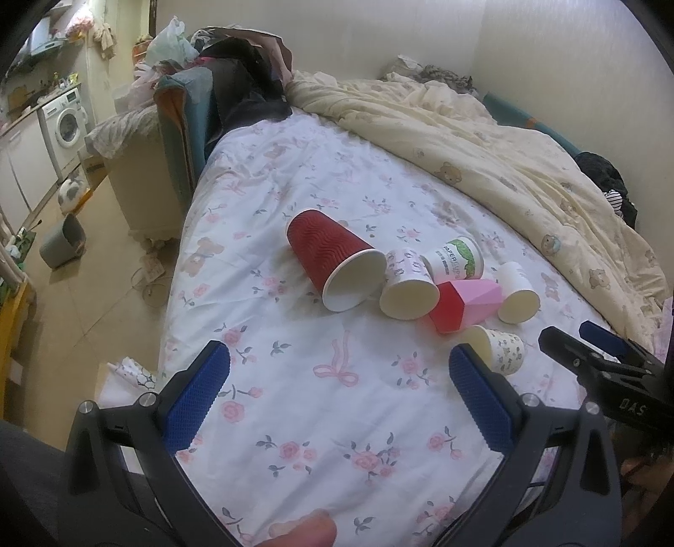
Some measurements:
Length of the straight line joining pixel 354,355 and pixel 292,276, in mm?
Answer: roughly 128 millimeters
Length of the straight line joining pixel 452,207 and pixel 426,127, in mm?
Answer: roughly 268 millimeters
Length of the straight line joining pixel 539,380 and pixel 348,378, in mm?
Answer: roughly 279 millimeters
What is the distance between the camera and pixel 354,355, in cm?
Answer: roughly 27.3 centimeters
